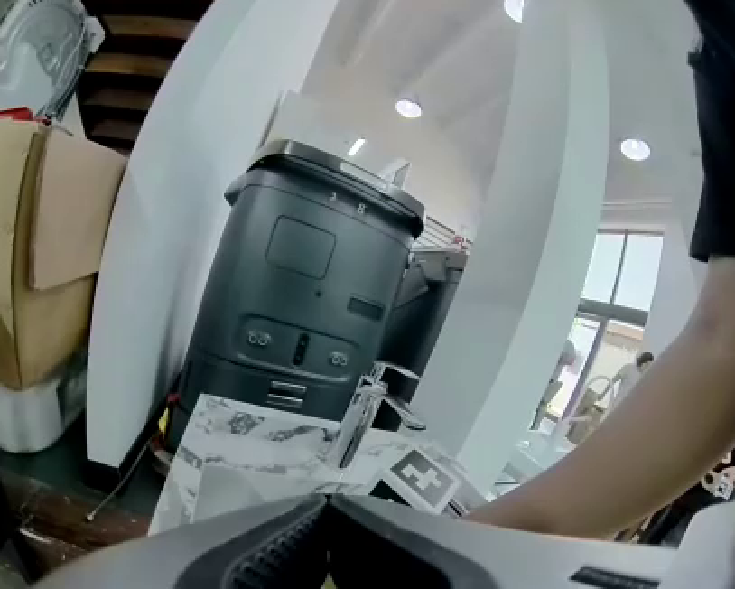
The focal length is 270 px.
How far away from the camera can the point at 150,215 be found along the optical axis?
1.548ft

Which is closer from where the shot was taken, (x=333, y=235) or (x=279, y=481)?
(x=279, y=481)

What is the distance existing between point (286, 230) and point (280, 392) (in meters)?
0.418

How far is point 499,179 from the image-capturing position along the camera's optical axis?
2.485 feet

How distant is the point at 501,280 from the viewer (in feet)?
2.081

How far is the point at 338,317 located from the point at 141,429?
2.381 feet

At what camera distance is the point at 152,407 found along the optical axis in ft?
2.295

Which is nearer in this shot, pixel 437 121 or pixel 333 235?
pixel 333 235

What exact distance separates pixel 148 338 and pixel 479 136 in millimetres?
5244

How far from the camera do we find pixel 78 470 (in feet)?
1.345

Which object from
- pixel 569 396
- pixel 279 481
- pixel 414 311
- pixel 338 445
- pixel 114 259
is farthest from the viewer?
pixel 569 396

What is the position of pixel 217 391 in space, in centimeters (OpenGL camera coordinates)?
(-38.5, -23.8, -60.3)

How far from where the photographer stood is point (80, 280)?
38.3 cm

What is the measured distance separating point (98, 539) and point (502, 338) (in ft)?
3.438

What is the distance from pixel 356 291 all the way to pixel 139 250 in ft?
1.732

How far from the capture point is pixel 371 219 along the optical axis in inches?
29.38

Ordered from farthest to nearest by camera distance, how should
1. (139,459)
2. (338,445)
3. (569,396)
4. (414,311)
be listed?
(569,396)
(414,311)
(139,459)
(338,445)

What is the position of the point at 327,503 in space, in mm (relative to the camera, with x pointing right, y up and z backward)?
(-13, -77, -81)

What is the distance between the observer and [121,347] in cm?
45.2

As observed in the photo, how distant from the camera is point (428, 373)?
0.736 meters

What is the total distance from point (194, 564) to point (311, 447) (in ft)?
1.220

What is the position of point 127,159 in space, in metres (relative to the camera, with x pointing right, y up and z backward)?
(-0.488, 0.322, -0.448)

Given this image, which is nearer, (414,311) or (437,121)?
(414,311)
